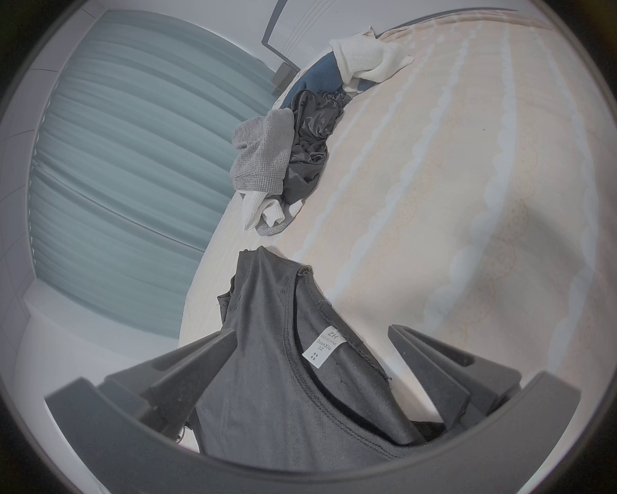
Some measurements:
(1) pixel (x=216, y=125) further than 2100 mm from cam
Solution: No
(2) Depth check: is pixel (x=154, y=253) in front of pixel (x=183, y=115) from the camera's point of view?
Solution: No
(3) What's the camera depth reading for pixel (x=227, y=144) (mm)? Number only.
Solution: 1130
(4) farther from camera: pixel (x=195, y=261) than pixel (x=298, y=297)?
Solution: Yes
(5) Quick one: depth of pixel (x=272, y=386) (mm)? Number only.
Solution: 142
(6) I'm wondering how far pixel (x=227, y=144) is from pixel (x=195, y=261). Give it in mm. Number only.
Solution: 1145
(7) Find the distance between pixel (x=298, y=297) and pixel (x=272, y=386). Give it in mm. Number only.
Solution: 101
